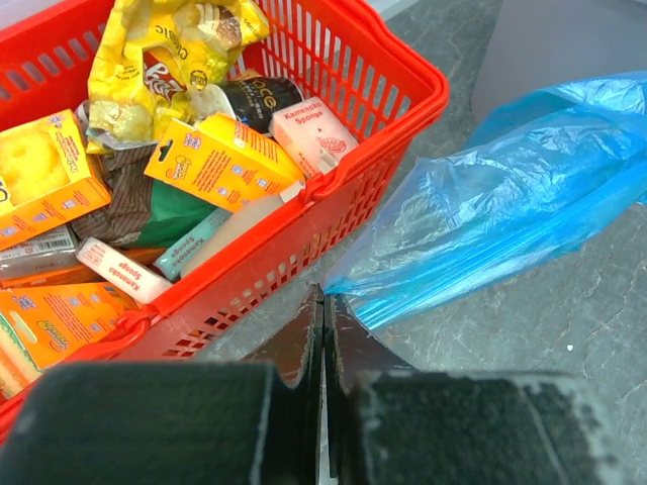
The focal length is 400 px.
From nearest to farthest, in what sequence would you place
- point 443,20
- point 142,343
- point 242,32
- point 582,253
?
1. point 142,343
2. point 242,32
3. point 582,253
4. point 443,20

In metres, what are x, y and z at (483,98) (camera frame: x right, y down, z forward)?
(0.220, -0.207, 0.562)

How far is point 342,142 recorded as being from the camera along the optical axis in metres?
0.451

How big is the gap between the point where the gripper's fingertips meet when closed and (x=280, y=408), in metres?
0.106

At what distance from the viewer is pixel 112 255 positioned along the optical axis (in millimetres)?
386

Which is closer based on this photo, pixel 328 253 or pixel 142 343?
pixel 142 343

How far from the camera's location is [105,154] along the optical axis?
380mm

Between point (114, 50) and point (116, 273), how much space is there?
21.4cm

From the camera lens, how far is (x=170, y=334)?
33.8 cm

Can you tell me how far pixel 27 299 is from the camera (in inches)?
11.93

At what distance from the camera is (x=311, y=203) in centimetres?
28.6

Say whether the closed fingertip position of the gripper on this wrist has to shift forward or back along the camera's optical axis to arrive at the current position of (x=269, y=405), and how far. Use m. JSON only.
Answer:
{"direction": "back", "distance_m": 0.112}

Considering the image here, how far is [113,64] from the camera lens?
1.250 feet

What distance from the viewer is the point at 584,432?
30 millimetres

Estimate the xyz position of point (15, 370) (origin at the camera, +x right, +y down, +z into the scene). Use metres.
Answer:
(-0.237, 0.096, 0.295)

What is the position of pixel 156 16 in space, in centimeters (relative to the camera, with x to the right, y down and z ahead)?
(-17.8, -23.4, 40.3)

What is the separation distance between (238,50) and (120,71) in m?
0.148

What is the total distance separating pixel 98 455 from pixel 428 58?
0.726 m

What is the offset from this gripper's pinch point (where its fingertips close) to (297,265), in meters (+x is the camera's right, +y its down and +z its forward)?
(-0.035, 0.005, 0.310)

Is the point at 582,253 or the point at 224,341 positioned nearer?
the point at 224,341

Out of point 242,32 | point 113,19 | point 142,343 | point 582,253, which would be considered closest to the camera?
point 142,343

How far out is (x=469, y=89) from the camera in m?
0.627

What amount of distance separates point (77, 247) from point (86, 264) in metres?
0.030

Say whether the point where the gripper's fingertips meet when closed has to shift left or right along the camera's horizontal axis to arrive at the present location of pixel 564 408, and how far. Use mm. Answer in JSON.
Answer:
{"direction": "right", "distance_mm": 21}

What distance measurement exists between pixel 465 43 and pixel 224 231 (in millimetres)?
539

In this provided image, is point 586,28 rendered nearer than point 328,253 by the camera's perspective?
Yes

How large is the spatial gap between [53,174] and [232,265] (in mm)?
215
